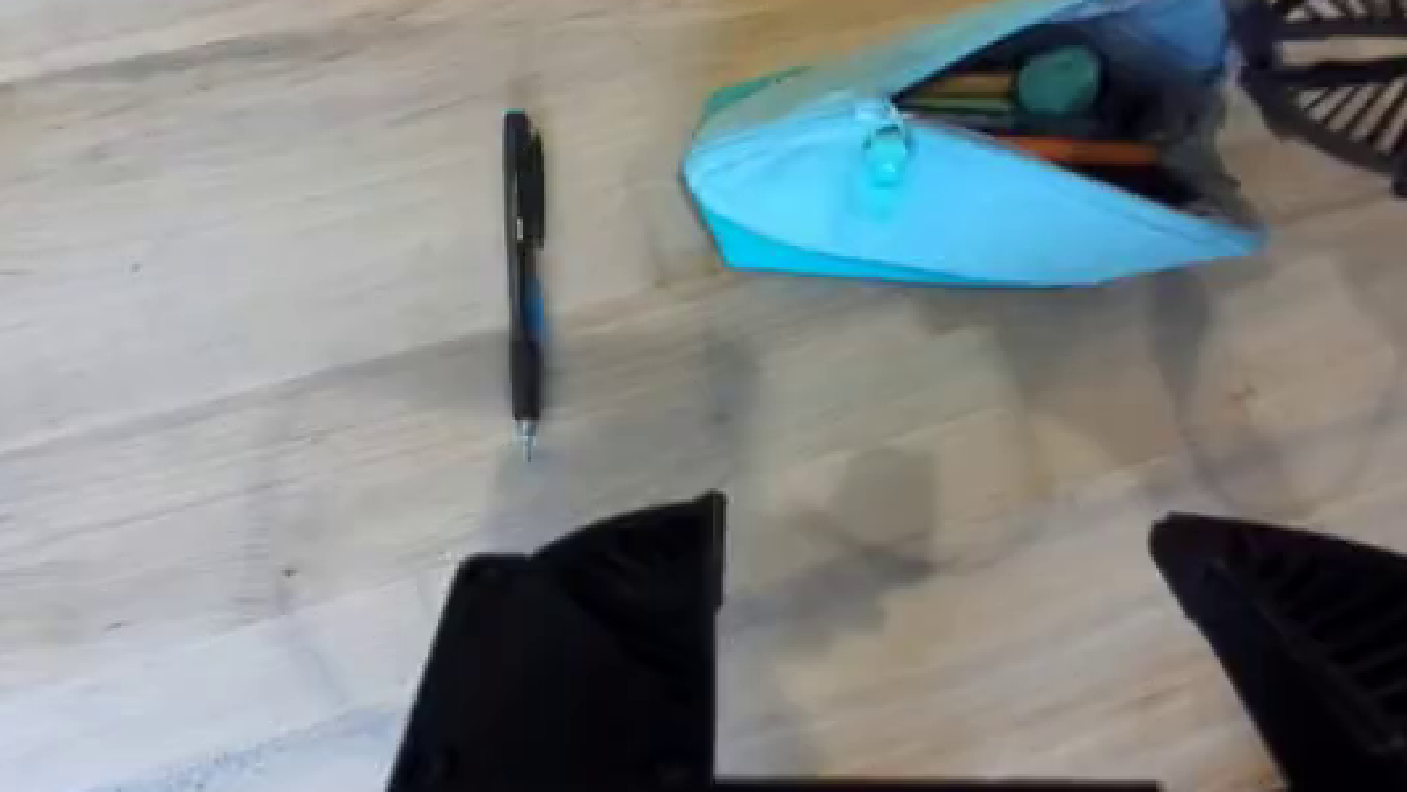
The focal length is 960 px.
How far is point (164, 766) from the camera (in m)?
0.39
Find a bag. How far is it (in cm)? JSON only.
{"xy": [999, 199], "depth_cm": 36.7}
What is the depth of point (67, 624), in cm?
37.9
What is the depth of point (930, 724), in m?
0.45
